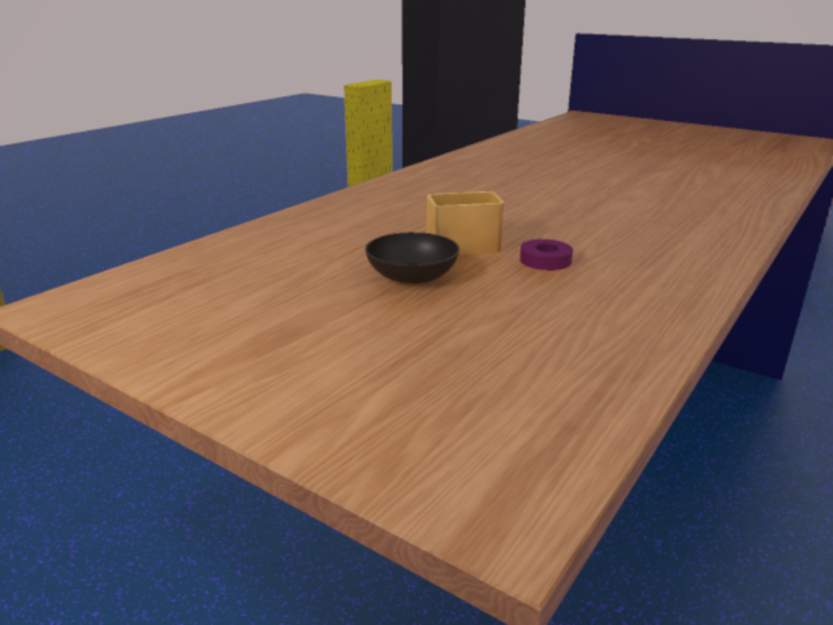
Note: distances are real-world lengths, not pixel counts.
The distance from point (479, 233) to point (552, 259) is 11.1 cm.
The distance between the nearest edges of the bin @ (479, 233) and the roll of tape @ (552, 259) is 3.2 cm.
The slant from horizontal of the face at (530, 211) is 0°.
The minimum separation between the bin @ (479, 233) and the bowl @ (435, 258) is 1.8 cm.
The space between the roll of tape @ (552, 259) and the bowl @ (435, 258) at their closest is 9.7 cm.
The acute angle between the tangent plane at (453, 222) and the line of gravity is 0°.
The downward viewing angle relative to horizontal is 26°.
